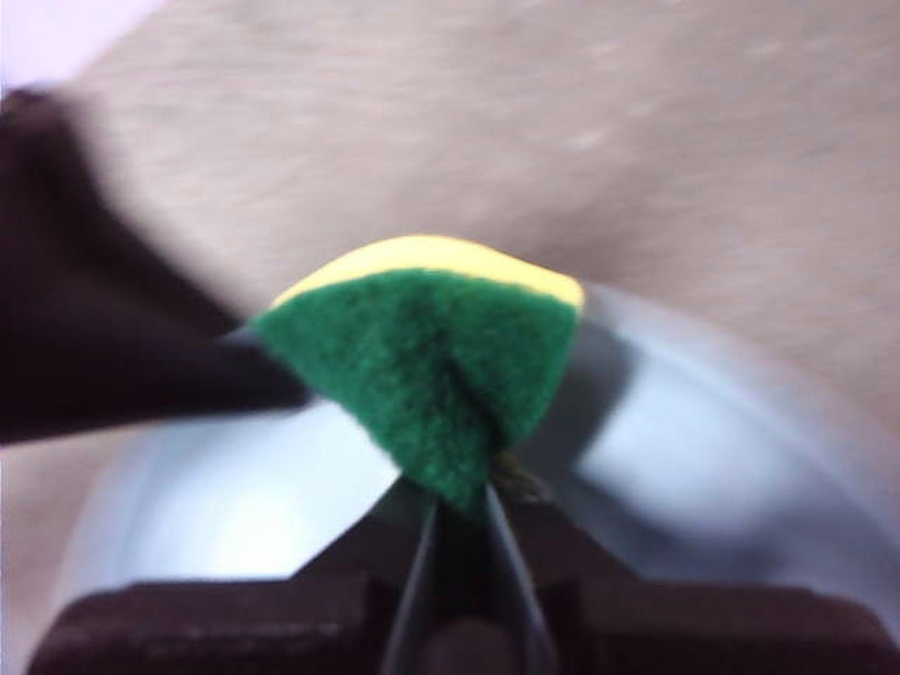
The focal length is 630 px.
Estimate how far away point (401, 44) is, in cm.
48.2
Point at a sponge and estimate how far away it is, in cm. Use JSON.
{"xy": [426, 363], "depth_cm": 10.3}
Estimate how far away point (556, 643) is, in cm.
6.5
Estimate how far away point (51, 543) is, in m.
0.357
